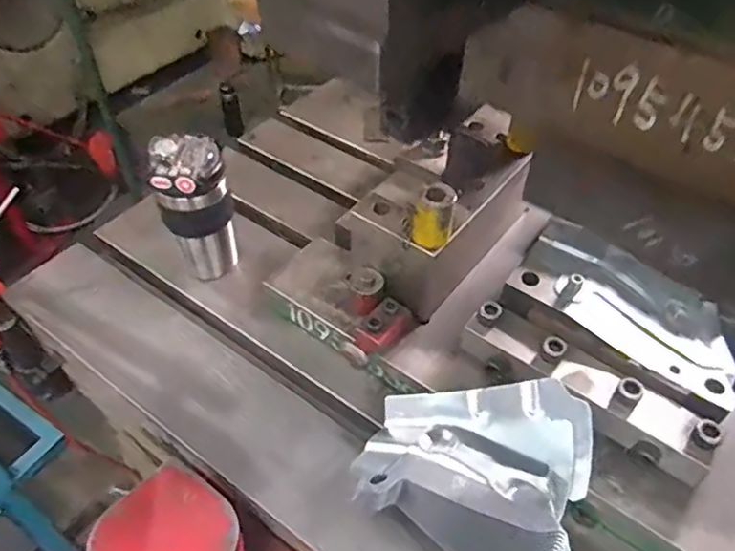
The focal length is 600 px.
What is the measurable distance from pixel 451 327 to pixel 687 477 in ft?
0.882

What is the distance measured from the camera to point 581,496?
55.0 cm

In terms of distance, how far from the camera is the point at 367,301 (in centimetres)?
70.2

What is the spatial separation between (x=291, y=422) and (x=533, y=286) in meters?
0.297

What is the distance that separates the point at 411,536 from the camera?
1.846 feet

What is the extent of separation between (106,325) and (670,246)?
2.044 feet

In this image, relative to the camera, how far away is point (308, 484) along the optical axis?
0.607 metres

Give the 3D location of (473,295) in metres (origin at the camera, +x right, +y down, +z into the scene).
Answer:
(0.125, 0.024, 0.703)

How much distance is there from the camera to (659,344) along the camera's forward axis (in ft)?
1.982

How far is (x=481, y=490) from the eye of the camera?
50.0cm

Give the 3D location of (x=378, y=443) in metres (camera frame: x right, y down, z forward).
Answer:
(0.011, 0.163, 0.583)

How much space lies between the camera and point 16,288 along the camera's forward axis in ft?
2.455

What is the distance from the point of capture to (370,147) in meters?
0.959

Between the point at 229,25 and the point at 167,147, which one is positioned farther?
the point at 229,25

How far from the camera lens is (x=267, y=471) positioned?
2.033ft

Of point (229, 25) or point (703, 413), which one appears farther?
point (229, 25)

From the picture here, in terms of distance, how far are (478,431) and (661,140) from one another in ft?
1.018

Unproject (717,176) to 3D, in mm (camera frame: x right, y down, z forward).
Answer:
(218, -62, 371)

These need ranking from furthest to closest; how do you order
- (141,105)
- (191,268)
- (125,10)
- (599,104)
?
(141,105) → (125,10) → (191,268) → (599,104)

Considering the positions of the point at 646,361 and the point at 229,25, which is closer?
the point at 646,361

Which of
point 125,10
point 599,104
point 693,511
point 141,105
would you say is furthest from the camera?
point 141,105

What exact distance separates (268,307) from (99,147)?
1.893 m

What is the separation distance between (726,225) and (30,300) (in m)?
0.744
